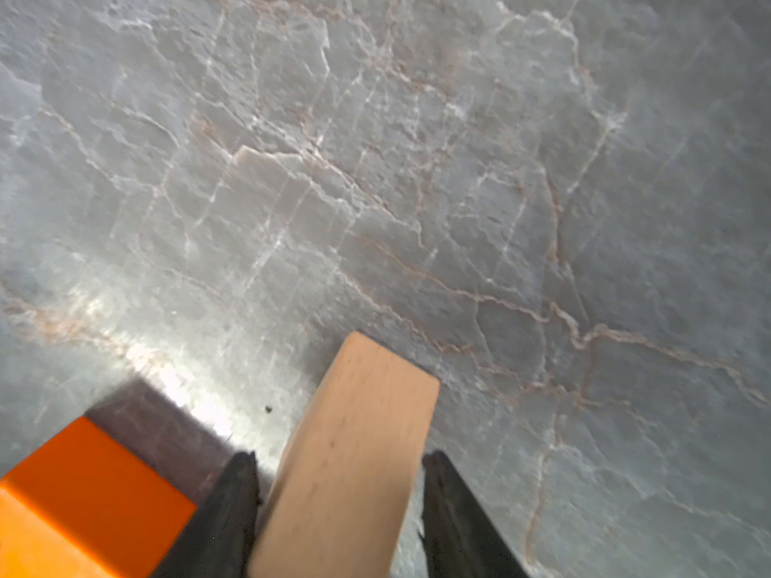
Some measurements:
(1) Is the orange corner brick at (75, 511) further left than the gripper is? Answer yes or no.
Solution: yes
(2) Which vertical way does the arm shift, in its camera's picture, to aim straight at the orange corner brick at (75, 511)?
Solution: down
